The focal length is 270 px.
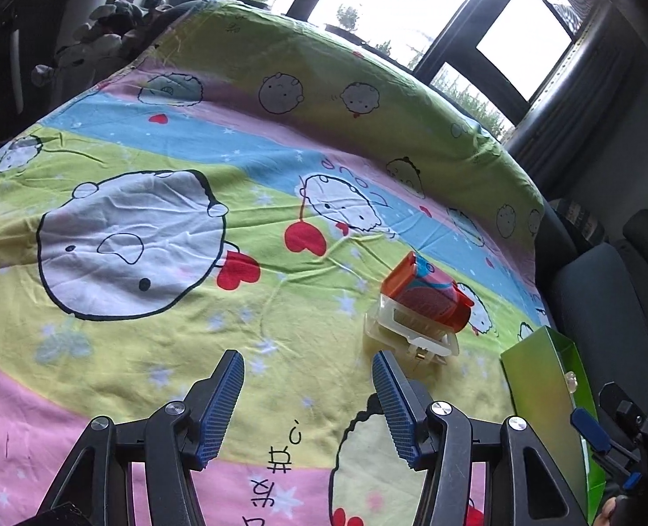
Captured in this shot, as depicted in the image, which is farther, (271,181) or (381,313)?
(271,181)

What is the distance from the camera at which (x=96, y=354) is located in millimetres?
105

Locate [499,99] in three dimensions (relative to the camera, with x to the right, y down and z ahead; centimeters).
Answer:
(86.4, -81.4, 96.6)

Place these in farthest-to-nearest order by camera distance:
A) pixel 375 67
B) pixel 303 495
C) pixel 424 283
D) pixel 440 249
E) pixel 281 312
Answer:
1. pixel 375 67
2. pixel 440 249
3. pixel 424 283
4. pixel 281 312
5. pixel 303 495

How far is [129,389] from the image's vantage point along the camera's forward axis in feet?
0.34

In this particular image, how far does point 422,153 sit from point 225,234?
1.505ft

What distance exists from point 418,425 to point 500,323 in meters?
0.35

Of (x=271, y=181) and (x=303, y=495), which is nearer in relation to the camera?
(x=303, y=495)

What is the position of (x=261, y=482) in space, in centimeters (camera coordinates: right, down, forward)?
(-3.0, 11.1, 10.4)

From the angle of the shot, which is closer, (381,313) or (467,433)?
(467,433)

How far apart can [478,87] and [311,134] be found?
1.10 metres

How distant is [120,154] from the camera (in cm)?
20.2

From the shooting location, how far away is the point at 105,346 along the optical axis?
11.1 centimetres

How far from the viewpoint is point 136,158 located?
0.21m

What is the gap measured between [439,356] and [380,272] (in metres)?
0.10

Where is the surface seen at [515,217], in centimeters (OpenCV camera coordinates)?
(49.1, -12.5, 57.3)

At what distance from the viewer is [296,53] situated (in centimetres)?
38.5

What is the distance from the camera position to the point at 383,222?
332mm

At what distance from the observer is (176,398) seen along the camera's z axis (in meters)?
0.12

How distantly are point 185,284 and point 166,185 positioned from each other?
97mm

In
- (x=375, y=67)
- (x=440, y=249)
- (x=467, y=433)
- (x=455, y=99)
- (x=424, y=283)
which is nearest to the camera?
(x=467, y=433)

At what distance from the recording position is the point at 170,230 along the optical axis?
0.18 m

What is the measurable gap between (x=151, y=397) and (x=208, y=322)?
0.194 ft
